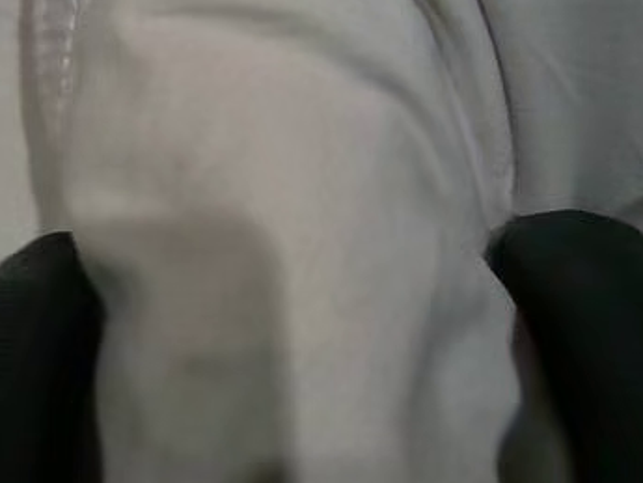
Question: depth from camera for the point at (235, 183)
A) 1.9 in B) 4.5 in C) 2.9 in
Answer: C

Question: The point at (205, 34) — depth?
A) 3.3 in B) 34.1 in C) 15.6 in D) 7.1 in
Answer: A

Question: What's the depth of the point at (142, 101) in this frame?
A) 3.2 in B) 11.0 in C) 5.9 in
Answer: A

